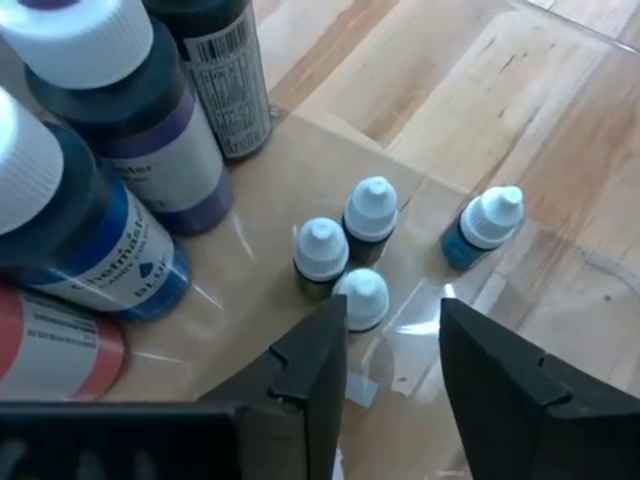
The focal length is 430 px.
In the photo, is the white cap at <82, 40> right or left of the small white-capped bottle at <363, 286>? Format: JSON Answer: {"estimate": "left"}
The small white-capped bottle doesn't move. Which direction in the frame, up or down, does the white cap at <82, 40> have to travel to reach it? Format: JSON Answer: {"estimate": "down"}
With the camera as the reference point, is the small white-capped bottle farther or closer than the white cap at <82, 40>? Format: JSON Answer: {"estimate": "farther"}
